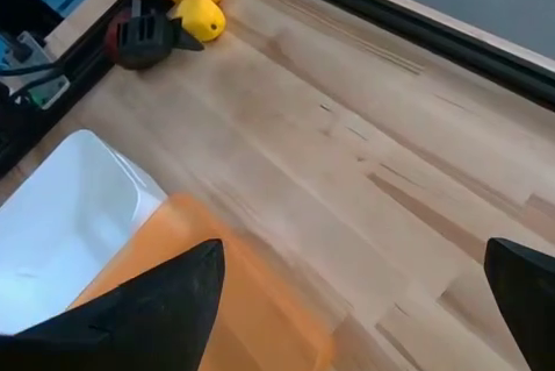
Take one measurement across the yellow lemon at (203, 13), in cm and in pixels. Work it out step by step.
Real size ≈ 4.5 cm
Endpoints: (187, 30), (214, 4)
Size in pixels = √((214 - 187)² + (30 - 4)²) = 37 px
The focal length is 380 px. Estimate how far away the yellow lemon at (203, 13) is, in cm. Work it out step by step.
Depth = focal length × real size / size in pixels = 380 × 4.5 / 37 = 46.2 cm
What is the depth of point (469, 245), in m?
0.294
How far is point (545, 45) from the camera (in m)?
1.269
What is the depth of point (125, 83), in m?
0.499
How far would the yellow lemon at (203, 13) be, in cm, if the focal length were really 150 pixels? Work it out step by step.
Depth = focal length × real size / size in pixels = 150 × 4.5 / 37 = 18.2 cm
